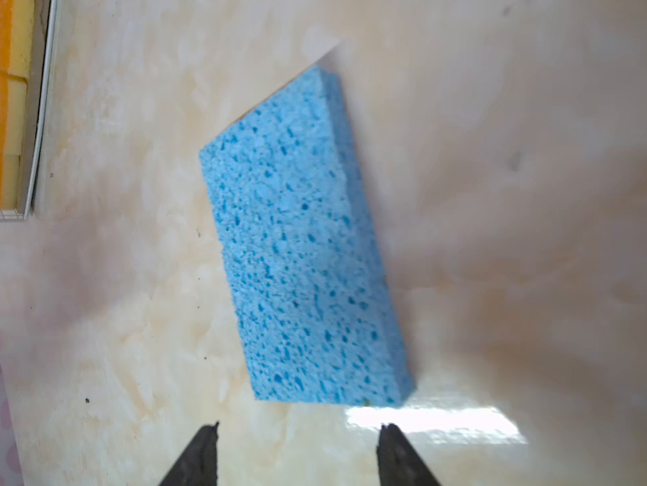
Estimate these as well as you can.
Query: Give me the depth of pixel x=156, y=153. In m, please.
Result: Depth: 0.207 m.
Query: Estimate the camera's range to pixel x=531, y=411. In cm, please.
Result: About 10.7 cm from the camera.
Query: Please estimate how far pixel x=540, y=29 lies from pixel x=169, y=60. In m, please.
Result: Straight line: 0.182 m.
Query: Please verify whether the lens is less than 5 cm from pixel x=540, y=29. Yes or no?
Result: No
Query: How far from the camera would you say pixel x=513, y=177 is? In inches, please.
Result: I'd say 4.1 in.
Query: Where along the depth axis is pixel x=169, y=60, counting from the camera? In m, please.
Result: It's about 0.191 m away.
